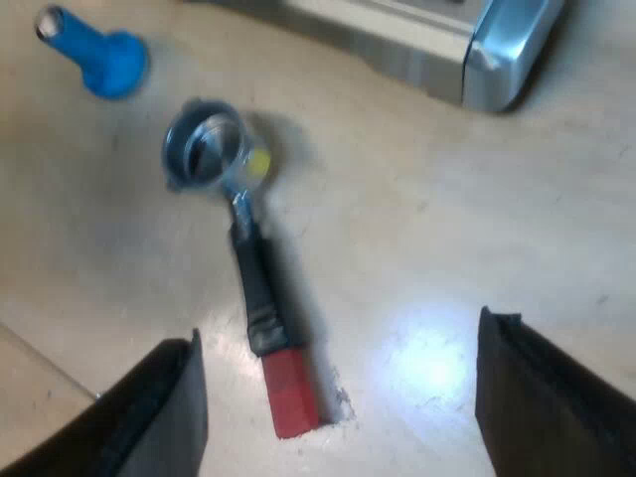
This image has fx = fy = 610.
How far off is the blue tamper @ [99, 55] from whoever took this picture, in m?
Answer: Somewhere near 0.412 meters.
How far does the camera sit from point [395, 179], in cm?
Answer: 36.3 centimeters or so.
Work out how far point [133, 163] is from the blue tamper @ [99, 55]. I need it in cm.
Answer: Close to 7.5 centimeters.
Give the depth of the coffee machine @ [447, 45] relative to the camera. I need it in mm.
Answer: It's 310 millimeters away.
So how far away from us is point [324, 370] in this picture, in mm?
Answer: Point [324, 370] sits about 357 millimeters away.
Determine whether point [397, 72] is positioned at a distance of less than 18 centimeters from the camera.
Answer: No.
